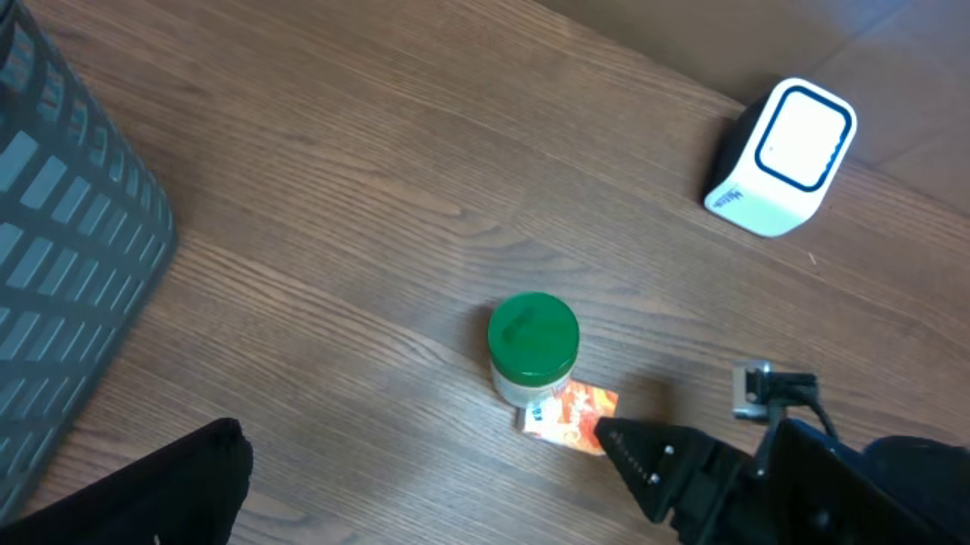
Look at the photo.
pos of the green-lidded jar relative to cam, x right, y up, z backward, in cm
(3.4, -3.8, -35.4)

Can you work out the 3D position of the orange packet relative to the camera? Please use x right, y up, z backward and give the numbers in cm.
(6.1, -11.9, -40.3)

